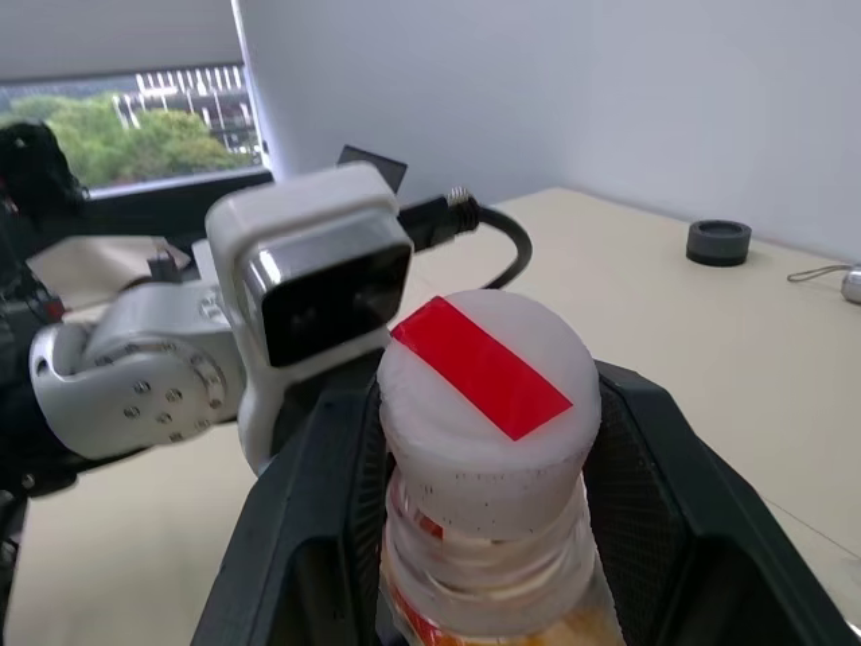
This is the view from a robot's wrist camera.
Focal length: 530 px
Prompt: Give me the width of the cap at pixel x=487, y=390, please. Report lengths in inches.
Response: Side to side, the width of the cap at pixel x=487, y=390 is about 1.3 inches.

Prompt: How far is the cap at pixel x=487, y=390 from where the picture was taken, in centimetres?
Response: In camera coordinates, the cap at pixel x=487, y=390 has a depth of 7.7 centimetres.

